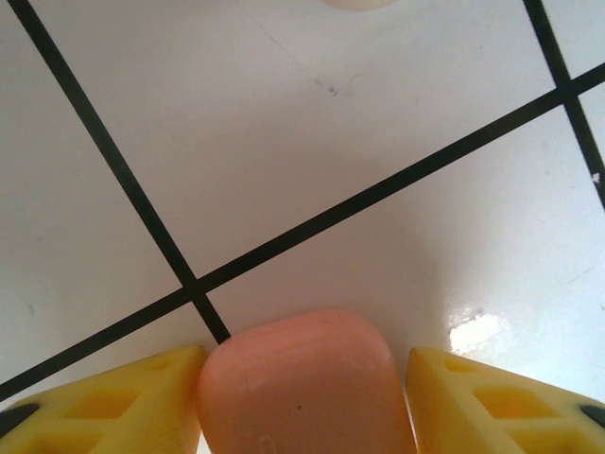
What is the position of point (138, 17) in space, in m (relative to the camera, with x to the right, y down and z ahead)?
(-0.035, -0.046, 0.081)

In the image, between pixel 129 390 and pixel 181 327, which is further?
pixel 181 327

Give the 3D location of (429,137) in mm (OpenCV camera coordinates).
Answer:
(30, -21, 87)

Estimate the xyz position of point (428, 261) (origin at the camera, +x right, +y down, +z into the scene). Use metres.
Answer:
(0.031, 0.008, 0.092)

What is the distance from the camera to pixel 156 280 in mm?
90

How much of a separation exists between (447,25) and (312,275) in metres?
0.065

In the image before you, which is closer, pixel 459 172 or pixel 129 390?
pixel 129 390

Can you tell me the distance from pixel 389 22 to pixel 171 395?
90 millimetres

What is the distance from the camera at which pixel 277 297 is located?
0.092m

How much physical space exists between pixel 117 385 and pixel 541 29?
116mm

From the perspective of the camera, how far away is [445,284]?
0.093m

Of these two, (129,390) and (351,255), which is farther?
(351,255)

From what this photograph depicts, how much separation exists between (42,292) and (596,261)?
5.42 inches

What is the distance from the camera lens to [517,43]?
8.4 cm

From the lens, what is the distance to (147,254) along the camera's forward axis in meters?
0.089

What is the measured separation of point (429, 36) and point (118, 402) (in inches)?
3.87

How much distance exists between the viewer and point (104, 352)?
0.093 meters

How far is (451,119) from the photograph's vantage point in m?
0.086

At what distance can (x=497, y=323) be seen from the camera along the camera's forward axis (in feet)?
0.312

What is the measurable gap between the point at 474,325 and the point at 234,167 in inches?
2.82

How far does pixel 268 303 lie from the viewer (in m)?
0.092
